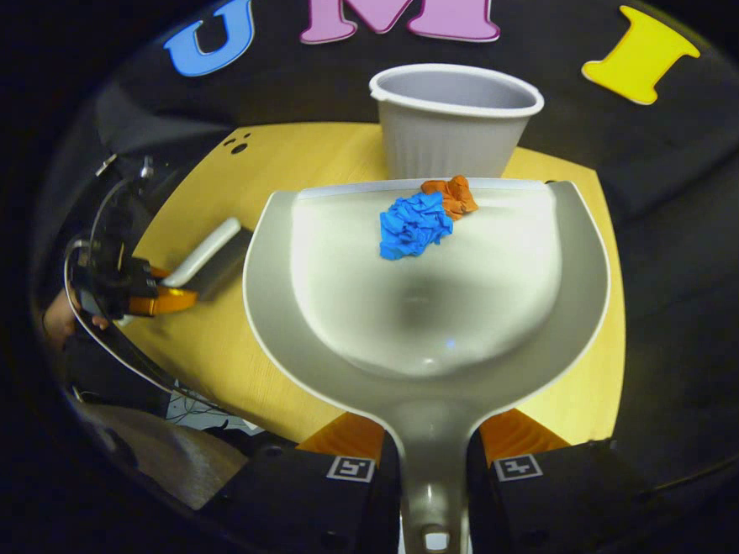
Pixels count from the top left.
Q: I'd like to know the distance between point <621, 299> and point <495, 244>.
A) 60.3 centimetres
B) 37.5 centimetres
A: B
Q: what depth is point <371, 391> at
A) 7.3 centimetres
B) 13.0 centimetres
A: B
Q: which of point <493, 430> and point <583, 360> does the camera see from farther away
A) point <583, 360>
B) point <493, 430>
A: A
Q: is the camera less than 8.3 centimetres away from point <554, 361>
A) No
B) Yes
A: A
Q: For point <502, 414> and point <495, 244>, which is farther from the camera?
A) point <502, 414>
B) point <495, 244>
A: B
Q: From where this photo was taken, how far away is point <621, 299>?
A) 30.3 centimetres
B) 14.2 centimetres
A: A
